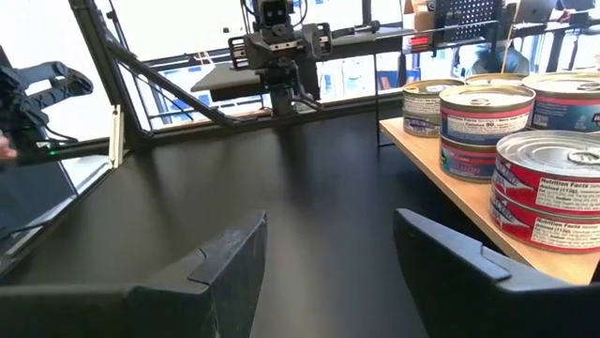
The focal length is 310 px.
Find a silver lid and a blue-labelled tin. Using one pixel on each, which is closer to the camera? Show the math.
Silver lid: pixel (557, 153), depth ≈ 22.8 cm
Blue-labelled tin: pixel (467, 161), depth ≈ 31.5 cm
Depths: 22.8 < 31.5
Closer: silver lid
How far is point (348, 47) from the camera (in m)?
1.105
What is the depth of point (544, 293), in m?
0.048
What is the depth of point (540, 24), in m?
2.452
